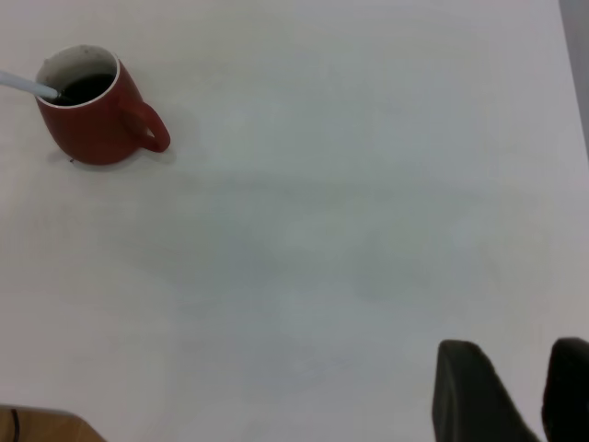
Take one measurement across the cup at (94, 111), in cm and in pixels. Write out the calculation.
True span ~ 9.1 cm
Opposite edges: (54, 140), (134, 84)
Apparent span = sqrt((134 - 54)**2 + (140 - 84)**2) = 98 px
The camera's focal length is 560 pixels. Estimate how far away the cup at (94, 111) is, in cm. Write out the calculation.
Distance from the camera = focal length * true span / apparent span = 560 * 9.1 / 98 = 52.0 cm
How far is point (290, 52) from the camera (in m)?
0.65
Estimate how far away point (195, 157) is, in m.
0.58
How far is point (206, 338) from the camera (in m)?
0.48
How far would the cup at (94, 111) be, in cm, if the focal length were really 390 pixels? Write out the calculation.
Distance from the camera = focal length * true span / apparent span = 390 * 9.1 / 98 = 36.2 cm
